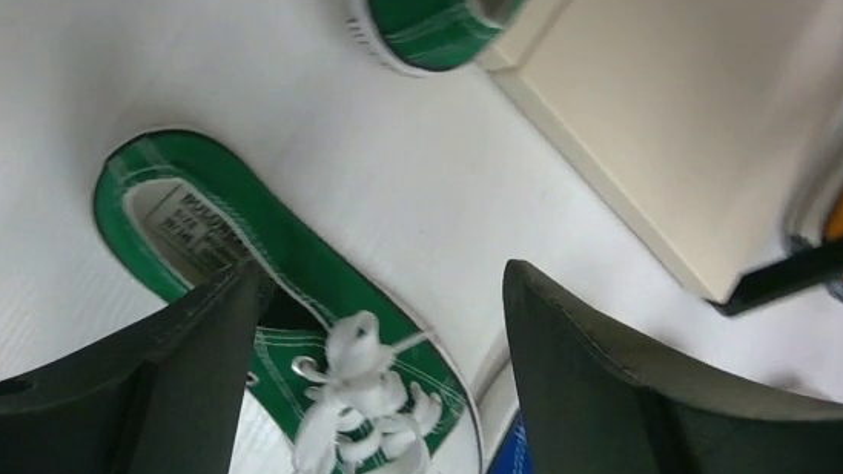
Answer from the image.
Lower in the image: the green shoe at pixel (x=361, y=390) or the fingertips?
the green shoe at pixel (x=361, y=390)
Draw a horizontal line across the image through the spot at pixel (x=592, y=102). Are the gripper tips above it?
no
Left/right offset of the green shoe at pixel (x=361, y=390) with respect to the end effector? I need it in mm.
left by 6
